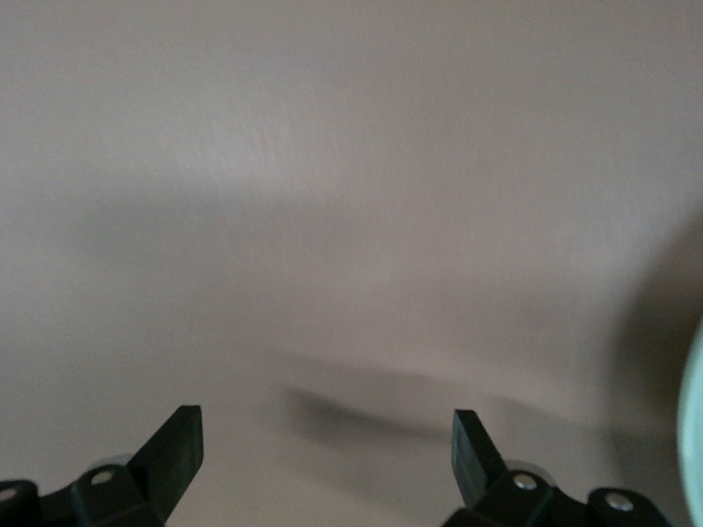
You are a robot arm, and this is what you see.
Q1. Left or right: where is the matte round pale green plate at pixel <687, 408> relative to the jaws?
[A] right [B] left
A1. A

